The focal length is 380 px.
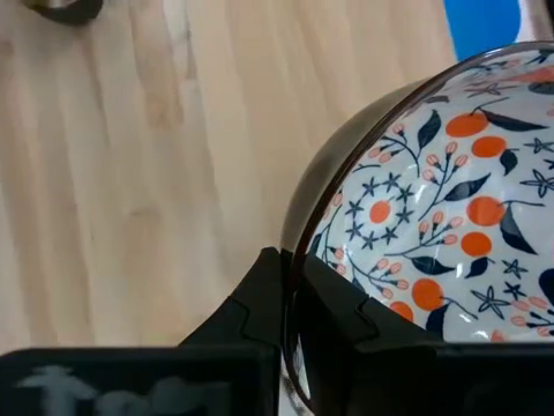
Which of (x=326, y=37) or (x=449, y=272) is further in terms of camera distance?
(x=326, y=37)

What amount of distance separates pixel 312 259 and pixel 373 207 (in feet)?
0.20

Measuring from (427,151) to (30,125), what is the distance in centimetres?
42.9

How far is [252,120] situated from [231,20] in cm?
7.9

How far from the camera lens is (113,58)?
419mm

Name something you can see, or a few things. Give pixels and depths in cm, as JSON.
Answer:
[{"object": "patterned mini bowl", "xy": [469, 197], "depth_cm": 15.6}]

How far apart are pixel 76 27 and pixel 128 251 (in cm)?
26.5

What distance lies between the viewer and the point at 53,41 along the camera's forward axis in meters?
0.42

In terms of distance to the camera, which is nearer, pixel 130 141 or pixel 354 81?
pixel 354 81

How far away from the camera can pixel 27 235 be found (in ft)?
1.30

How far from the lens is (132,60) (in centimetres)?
42.0

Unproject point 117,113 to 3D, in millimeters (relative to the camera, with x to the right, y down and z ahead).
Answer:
(-179, -106, 414)

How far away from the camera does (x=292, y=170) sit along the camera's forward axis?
0.879 ft

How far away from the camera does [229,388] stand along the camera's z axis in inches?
1.42

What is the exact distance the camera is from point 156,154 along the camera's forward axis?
0.41 meters

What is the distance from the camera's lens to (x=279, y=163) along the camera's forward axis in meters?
0.27

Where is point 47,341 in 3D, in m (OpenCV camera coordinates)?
(-0.245, 0.143, 0.389)

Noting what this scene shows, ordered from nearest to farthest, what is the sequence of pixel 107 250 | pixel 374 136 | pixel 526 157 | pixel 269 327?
pixel 269 327 → pixel 374 136 → pixel 526 157 → pixel 107 250
